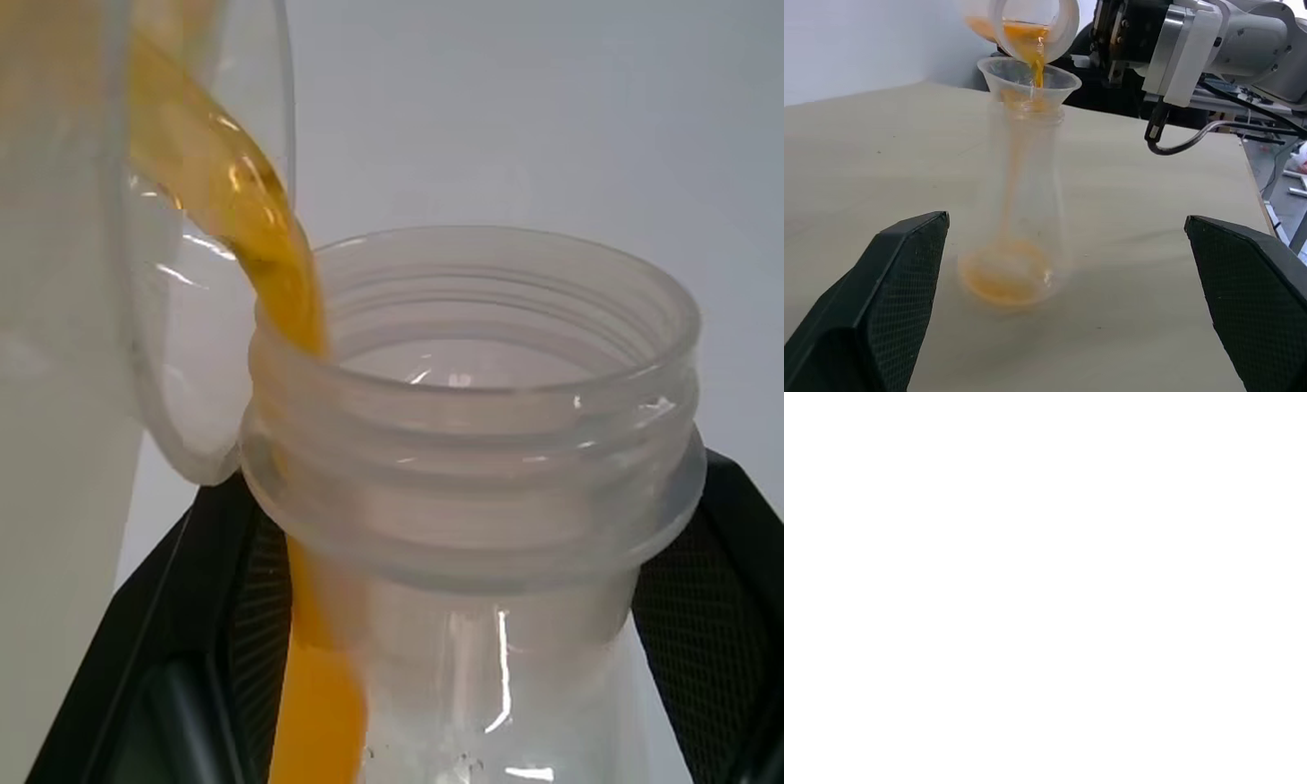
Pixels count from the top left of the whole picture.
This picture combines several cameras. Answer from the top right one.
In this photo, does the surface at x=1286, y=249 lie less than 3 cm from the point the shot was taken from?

no

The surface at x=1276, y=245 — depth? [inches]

2.9 in

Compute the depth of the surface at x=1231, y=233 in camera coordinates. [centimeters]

8.1 cm

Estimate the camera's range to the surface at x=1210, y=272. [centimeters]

9.0 cm

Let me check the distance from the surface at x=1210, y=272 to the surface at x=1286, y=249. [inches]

0.8 in

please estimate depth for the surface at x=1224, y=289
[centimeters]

8.2 cm

